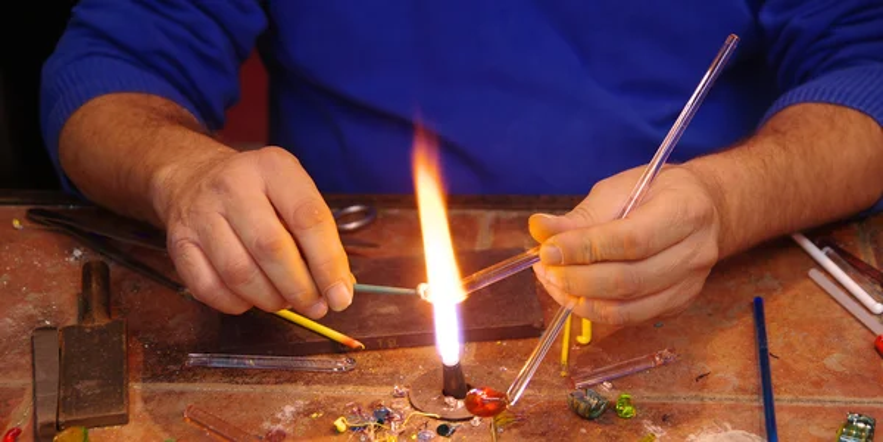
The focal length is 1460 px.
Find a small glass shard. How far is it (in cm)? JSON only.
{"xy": [623, 369], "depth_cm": 96.4}
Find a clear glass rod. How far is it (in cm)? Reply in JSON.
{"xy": [624, 211], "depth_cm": 94.9}
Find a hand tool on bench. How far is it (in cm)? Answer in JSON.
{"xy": [93, 358], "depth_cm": 96.5}
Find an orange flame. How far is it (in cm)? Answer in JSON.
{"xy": [437, 245], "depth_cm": 102.8}
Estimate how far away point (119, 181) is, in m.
1.11
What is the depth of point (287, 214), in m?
0.93
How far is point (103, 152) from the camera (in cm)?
112.9
